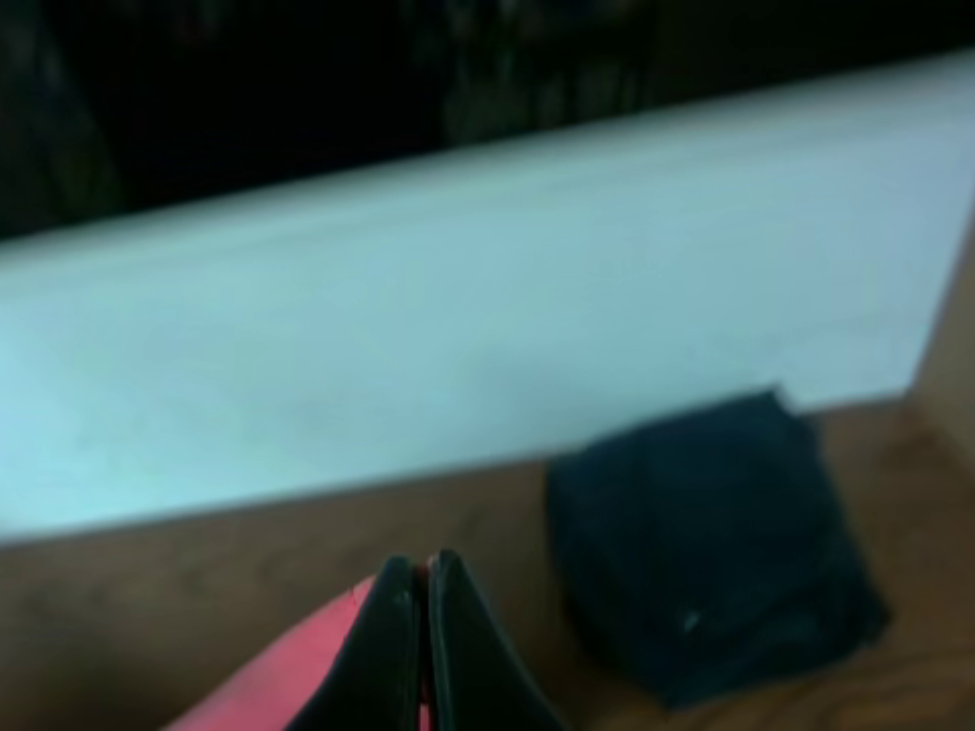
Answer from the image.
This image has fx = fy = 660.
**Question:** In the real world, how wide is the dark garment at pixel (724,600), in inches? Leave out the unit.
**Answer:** 10.4

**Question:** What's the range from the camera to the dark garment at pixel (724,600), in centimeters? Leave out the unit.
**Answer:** 54.8

